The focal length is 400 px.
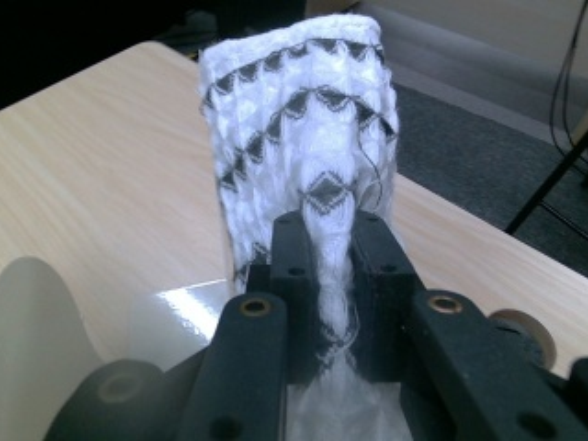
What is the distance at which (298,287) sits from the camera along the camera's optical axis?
0.255ft

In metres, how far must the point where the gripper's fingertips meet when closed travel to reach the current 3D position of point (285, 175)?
0.028

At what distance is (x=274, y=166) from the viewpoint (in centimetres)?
13.6

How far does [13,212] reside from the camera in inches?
14.09

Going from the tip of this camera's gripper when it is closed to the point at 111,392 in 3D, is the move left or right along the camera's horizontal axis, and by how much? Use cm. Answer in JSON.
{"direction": "left", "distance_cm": 3.2}

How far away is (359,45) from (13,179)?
0.382m

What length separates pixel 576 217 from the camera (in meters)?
1.157

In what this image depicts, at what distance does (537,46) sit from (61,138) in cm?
133.5

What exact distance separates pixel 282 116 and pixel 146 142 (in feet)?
1.025

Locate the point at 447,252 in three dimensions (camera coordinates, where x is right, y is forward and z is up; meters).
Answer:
(0.126, 0.330, -0.026)

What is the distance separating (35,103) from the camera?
45.3 cm

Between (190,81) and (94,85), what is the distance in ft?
0.374

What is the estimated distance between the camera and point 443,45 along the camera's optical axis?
1428 millimetres

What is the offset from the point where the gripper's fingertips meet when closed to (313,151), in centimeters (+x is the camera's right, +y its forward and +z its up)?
(-0.2, 0.6, 2.7)

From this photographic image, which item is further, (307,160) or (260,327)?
(307,160)

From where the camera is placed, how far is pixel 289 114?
0.451ft

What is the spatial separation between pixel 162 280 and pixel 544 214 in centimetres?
119.6

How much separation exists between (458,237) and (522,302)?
6.9 centimetres

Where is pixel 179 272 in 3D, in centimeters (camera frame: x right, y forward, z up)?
(-9.2, 31.9, -4.2)

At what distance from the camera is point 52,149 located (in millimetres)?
407

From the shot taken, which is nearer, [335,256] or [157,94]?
[335,256]

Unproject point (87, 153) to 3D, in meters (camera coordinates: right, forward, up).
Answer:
(-0.210, 0.402, 0.068)

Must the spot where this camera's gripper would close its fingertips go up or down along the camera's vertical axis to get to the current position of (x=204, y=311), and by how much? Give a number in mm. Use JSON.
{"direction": "down", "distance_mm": 62}

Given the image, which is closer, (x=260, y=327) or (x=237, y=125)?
(x=260, y=327)

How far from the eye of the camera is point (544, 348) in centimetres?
28.7

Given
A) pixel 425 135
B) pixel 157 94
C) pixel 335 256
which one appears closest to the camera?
pixel 335 256

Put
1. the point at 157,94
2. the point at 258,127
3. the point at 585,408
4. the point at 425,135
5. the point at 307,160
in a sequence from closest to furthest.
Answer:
1. the point at 585,408
2. the point at 307,160
3. the point at 258,127
4. the point at 157,94
5. the point at 425,135
